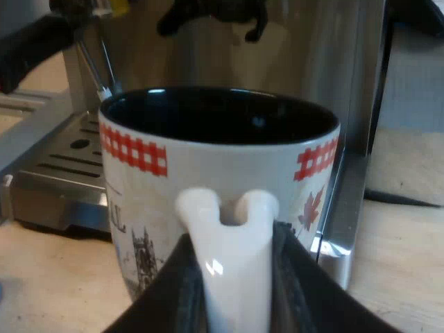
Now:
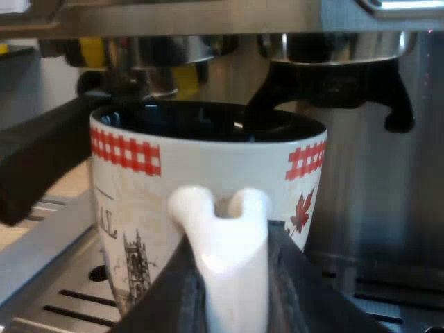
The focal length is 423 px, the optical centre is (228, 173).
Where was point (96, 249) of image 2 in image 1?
[75, 131]
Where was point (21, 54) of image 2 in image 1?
out of view
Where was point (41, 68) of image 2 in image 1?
out of view
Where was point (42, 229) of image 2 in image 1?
[34, 116]
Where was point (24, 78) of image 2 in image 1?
out of view
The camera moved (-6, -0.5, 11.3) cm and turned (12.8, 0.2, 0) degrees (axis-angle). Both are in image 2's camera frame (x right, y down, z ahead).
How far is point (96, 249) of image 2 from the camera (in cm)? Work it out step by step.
In image 1: (75, 131)
Lens distortion: small
With the camera's turn undone = (75, 131) rotated by (-12.8, -0.2, 0) degrees = (73, 226)
Shift in x = 73 - 96 = -23 px
Pixels from centre = 73 - 228 = -155 px
Depth = (focal length * move right - pixels from centre * move ahead) / shift = (423 * (-6) - (-155) * 11.3) / (-23) = (-2538 - (-1751.5)) / (-23) = -786.5 / (-23) = 34.2 cm
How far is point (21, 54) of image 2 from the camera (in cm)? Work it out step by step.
In image 1: out of view, so can't triangulate
Depth ≈ 111.3 cm
